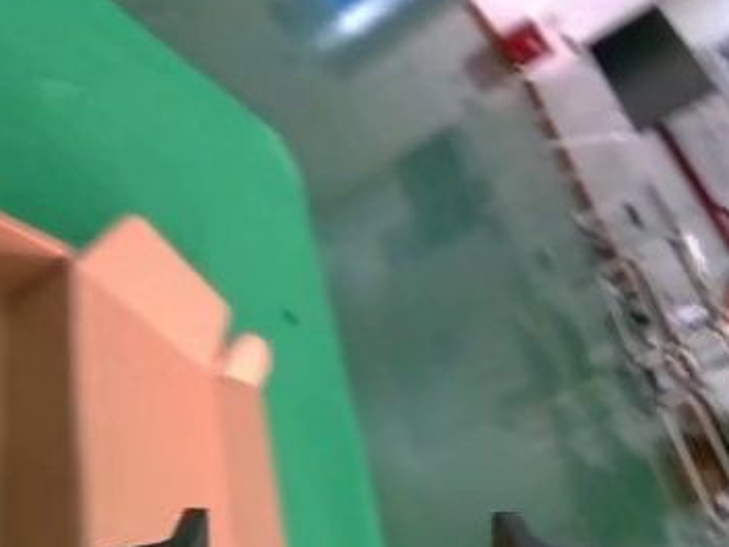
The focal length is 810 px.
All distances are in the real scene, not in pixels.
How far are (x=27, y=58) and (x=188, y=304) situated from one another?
211mm

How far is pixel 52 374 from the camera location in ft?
1.301

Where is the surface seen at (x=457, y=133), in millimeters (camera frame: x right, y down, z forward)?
(512, -783, 4506)

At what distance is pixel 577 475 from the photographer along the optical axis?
11.241 feet

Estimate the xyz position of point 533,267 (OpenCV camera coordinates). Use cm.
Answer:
(90.3, -3.6, 438.8)

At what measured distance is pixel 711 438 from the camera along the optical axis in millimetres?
4473

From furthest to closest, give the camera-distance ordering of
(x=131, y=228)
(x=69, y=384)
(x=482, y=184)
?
(x=482, y=184) > (x=131, y=228) > (x=69, y=384)

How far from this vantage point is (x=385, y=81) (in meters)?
4.001

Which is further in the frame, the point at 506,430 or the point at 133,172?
the point at 506,430

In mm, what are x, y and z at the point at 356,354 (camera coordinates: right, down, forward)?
(-27, 241, 2458)

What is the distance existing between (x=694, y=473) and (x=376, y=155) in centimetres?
253.1

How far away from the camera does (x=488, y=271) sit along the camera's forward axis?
12.489ft

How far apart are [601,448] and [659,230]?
2.070m

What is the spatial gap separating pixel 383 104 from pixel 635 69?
9.270ft

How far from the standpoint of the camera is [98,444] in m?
0.382

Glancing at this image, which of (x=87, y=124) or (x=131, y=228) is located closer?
(x=131, y=228)

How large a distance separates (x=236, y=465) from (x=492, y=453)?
244.9 centimetres

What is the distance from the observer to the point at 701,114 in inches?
220.88

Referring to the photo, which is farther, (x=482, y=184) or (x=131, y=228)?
(x=482, y=184)

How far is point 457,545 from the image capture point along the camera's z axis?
7.831ft

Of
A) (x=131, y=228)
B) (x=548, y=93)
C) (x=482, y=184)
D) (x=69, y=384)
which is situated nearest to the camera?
(x=69, y=384)

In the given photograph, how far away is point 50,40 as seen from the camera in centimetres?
58.5

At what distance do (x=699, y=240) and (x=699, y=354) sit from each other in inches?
32.80
